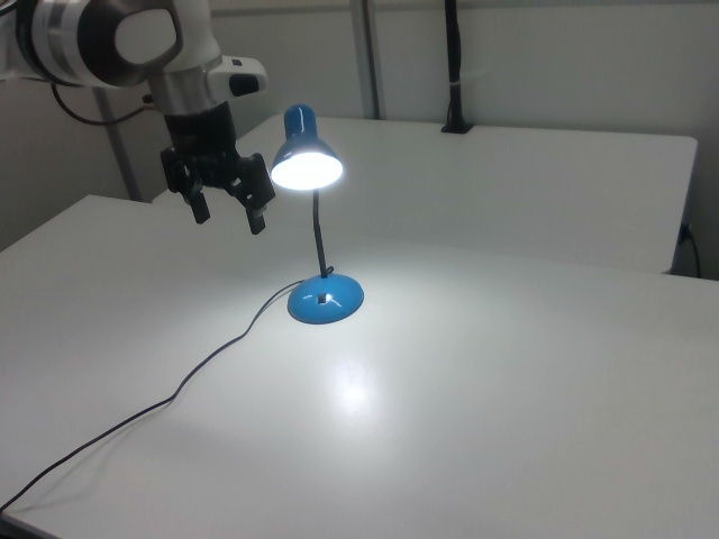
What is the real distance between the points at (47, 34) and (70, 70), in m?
0.037
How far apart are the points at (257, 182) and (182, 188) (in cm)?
13.1
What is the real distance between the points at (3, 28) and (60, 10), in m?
0.076
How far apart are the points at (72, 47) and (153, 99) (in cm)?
13.8
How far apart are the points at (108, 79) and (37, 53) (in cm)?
8.2
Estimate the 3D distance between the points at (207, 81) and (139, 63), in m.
0.100
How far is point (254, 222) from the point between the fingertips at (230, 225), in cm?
5.2
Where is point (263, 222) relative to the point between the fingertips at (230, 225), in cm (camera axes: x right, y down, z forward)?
4.7, -0.1, -3.1
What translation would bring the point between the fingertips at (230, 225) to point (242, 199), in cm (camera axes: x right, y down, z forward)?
2.5, -2.8, -5.8
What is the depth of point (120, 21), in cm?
63.0
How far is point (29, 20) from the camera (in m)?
0.661
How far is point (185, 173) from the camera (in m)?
0.882
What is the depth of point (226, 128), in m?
0.791
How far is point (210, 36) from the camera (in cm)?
74.5
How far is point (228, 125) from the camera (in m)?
0.795
